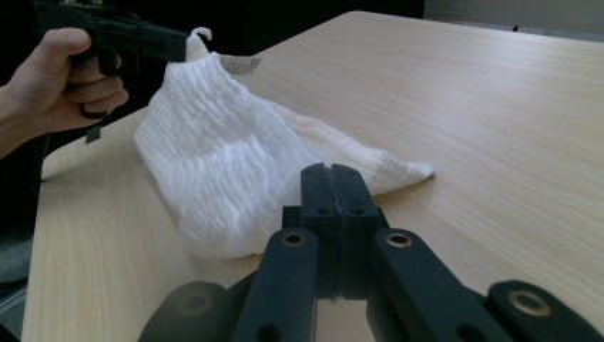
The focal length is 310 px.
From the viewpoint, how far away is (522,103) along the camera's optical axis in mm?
293

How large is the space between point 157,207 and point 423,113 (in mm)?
285

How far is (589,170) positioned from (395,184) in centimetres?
13.7

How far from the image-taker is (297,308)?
50mm

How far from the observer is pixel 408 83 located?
14.51 inches

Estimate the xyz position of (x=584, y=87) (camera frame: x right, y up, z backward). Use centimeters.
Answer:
(26.7, 7.8, -29.0)

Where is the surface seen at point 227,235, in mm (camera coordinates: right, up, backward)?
(-47, -41, -196)

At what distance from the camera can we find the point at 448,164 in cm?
25.7

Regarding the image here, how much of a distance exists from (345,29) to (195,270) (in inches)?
19.34

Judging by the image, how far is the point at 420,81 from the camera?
14.39 inches

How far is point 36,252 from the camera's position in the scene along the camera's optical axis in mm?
295

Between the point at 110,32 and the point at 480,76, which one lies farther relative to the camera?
the point at 480,76

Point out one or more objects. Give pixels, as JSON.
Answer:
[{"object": "cloth", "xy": [220, 164]}]

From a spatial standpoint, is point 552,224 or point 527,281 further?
point 552,224

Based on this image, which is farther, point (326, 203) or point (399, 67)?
point (399, 67)

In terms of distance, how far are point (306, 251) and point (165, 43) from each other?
26.4cm

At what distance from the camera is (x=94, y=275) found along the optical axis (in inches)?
10.07

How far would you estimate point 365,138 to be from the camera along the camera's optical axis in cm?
30.8
